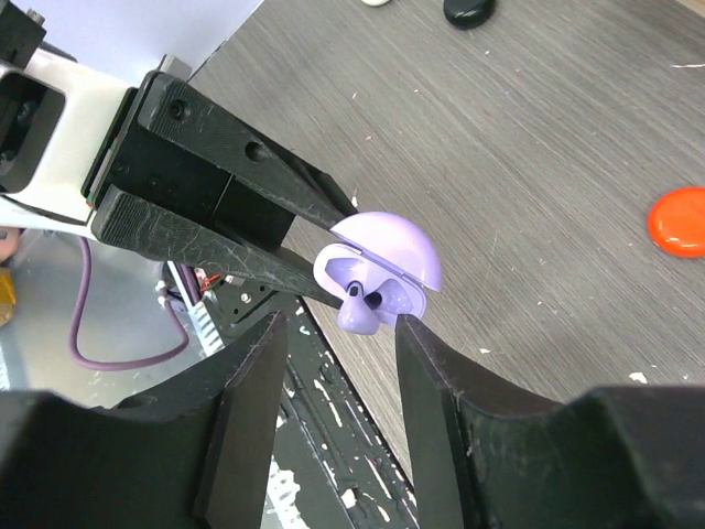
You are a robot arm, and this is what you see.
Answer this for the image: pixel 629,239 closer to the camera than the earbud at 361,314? no
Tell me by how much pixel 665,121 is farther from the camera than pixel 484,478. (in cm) I'd say 26.9 centimeters.
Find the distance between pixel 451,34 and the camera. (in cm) I'd estimate 42.3 centimeters.
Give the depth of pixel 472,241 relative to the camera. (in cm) Maybe 37.4 centimeters.
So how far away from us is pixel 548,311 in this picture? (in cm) The depth is 33.8 centimeters.
